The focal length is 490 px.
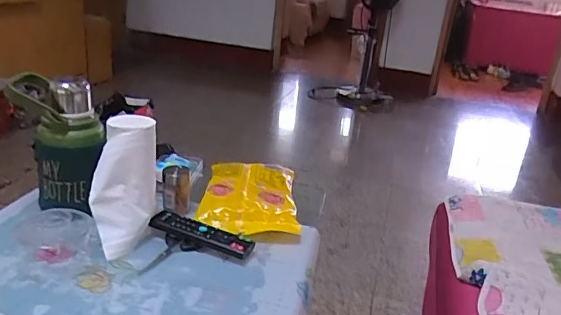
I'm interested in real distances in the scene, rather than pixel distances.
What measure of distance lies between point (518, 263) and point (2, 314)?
0.801m

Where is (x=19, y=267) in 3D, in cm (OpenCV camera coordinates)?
(-34.2, 14.4, 63.7)

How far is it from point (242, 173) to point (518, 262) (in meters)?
0.515

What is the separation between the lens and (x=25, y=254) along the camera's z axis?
2.124ft

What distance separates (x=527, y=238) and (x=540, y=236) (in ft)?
0.098

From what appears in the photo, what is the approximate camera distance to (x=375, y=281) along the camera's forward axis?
155.5cm

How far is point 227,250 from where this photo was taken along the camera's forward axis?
27.70 inches

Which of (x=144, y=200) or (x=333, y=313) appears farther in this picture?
(x=333, y=313)

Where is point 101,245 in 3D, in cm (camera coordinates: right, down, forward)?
(-25.3, 12.4, 68.7)

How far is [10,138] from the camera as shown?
1.933m

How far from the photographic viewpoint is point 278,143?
8.808 ft

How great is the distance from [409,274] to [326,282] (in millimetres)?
293

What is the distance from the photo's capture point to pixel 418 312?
1384 mm

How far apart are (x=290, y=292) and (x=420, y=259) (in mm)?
1081

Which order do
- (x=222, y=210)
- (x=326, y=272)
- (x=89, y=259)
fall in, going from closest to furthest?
(x=89, y=259) → (x=222, y=210) → (x=326, y=272)

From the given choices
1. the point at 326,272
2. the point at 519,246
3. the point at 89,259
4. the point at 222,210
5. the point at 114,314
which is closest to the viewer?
the point at 114,314

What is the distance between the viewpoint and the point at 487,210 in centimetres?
108.5

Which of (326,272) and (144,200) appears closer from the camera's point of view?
(144,200)

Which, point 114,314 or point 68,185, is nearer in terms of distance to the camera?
point 114,314

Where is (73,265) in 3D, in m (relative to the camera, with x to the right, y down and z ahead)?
(-0.282, 0.147, 0.662)

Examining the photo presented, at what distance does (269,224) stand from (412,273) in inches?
38.22

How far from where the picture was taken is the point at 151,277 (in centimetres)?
65.1

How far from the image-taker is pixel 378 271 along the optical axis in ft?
5.206
